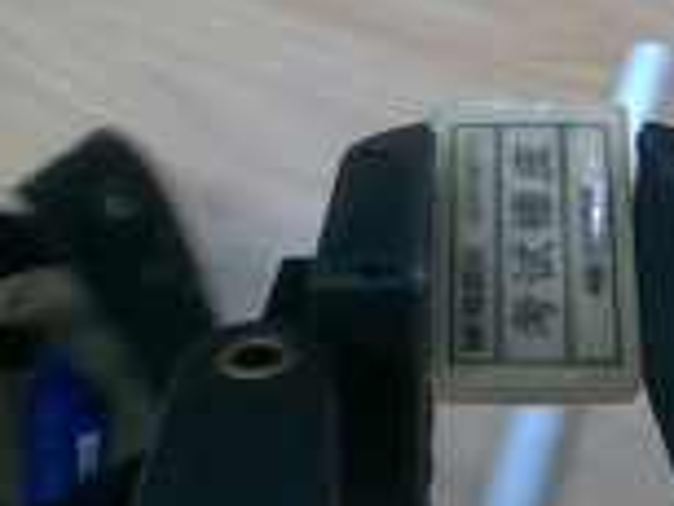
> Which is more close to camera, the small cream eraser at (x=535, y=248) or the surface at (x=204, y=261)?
the small cream eraser at (x=535, y=248)
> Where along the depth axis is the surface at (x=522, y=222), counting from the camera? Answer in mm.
98 millimeters
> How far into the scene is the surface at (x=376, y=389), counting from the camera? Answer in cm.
7.8 centimeters
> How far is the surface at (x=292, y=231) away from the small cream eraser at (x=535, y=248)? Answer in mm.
162 millimeters
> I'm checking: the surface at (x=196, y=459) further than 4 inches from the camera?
no
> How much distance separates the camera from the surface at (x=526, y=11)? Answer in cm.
28.0 centimeters
